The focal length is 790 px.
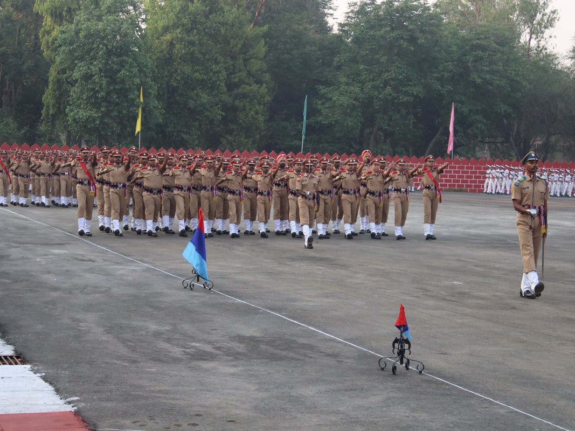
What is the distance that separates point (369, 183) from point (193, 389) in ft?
50.4

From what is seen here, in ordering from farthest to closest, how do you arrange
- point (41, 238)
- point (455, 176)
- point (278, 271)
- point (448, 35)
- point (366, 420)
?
point (448, 35), point (455, 176), point (41, 238), point (278, 271), point (366, 420)

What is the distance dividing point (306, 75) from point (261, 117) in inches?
372

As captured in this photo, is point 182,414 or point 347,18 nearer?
point 182,414

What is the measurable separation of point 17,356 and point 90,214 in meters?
12.5

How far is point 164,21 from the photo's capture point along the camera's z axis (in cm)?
6097

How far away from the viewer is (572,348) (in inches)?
363

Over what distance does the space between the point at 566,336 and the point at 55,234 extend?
13.5 meters

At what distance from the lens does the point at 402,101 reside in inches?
2527

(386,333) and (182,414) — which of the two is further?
(386,333)

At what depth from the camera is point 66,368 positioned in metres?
7.60

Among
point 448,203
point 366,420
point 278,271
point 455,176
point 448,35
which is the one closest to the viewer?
point 366,420

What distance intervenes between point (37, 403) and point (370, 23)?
6189cm

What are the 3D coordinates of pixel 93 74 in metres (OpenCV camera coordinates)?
(-13.21, -9.63, 53.81)

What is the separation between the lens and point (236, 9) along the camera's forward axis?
63722 mm

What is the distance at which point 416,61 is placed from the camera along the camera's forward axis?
66.4 m

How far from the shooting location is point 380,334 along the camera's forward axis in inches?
378

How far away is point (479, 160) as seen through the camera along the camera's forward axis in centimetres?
5823

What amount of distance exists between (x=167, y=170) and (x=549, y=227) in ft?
45.1

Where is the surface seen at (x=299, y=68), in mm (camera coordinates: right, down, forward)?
(1110, -13205, 70947)

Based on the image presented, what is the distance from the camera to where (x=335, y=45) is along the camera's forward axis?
7110 cm

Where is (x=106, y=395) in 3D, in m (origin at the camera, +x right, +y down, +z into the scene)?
(-1.56, 1.55, 6.79)

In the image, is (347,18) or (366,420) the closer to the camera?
(366,420)
